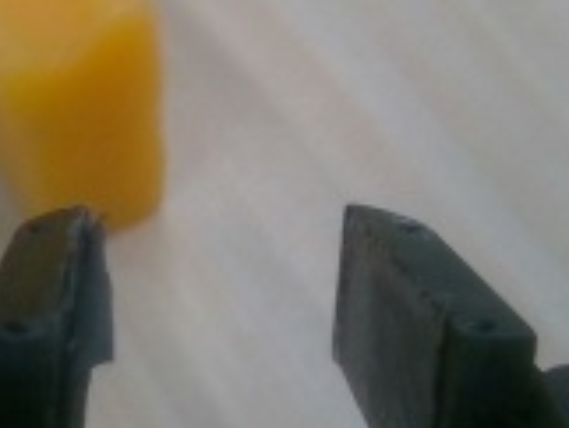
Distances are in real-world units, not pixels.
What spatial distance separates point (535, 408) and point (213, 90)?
0.461 feet

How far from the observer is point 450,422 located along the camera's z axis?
0.075 m

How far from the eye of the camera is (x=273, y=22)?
0.210 m

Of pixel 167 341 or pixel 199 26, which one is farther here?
pixel 199 26

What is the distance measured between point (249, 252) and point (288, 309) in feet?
0.052

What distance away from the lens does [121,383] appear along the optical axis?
0.531 feet

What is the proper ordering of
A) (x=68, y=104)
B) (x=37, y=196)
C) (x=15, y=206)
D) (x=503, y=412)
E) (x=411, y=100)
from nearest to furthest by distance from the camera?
(x=503, y=412), (x=68, y=104), (x=37, y=196), (x=15, y=206), (x=411, y=100)

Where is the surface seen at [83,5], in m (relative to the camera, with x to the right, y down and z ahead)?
(-0.035, -0.037, 0.130)

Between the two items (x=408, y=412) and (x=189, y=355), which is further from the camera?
(x=189, y=355)

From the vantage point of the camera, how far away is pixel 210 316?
0.171 meters

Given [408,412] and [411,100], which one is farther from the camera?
[411,100]

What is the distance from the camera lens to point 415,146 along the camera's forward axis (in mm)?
196

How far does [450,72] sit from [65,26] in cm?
11.1

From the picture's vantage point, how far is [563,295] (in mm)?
182

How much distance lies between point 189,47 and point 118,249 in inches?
2.40

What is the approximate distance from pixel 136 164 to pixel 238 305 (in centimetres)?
3.9

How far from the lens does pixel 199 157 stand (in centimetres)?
18.9

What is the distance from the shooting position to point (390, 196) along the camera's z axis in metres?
0.189

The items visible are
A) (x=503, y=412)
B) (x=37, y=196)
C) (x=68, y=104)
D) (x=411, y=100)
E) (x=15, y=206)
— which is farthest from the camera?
(x=411, y=100)

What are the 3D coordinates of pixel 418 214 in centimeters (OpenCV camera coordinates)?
(3.0, 0.0, 18.8)

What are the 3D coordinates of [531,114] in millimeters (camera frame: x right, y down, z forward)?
(60, -25, 203)

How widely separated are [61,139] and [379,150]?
8.4 centimetres

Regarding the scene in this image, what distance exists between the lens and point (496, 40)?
8.39 inches
